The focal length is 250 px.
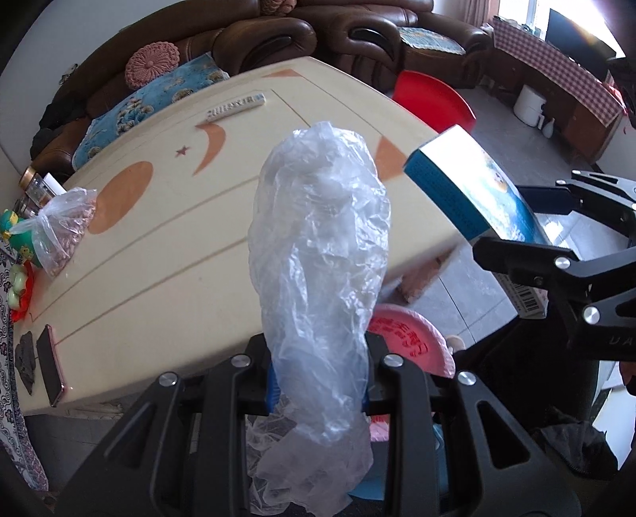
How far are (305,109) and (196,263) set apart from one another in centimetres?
37.4

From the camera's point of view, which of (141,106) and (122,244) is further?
(141,106)

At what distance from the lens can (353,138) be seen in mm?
110

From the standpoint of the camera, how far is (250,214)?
31.8 cm

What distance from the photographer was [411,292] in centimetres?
64.6

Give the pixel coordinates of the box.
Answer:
[477,191]

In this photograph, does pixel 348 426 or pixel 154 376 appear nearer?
pixel 348 426

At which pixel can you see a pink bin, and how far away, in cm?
(410, 342), 48.2 cm

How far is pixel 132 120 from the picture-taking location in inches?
30.60

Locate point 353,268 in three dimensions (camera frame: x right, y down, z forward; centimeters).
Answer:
(1.3, 0.4, 8.8)

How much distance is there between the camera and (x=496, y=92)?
4.733 ft

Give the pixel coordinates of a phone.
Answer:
(50, 364)

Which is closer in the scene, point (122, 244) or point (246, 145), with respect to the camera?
point (122, 244)

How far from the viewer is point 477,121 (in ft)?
3.902

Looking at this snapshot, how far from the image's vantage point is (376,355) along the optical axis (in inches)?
3.23

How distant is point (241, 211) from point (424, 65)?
63.73 inches

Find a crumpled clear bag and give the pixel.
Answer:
(318,259)

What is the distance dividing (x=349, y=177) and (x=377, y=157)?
293mm

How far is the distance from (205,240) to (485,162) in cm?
31.8

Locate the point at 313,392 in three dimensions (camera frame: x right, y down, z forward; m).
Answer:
(-0.002, 0.045, 0.071)

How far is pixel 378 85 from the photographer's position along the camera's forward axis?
1254 mm
